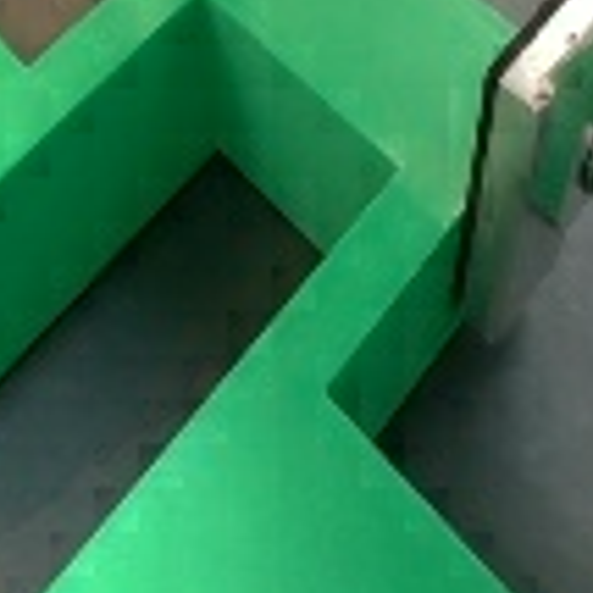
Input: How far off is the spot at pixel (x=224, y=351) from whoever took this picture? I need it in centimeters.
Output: 14.8
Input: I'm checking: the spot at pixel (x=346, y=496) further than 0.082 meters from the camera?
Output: yes
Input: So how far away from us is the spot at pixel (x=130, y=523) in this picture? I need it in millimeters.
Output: 113
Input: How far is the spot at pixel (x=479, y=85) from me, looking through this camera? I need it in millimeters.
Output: 145
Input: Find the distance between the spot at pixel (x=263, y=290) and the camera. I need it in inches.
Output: 6.0
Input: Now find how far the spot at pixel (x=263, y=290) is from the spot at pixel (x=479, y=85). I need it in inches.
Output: 1.8
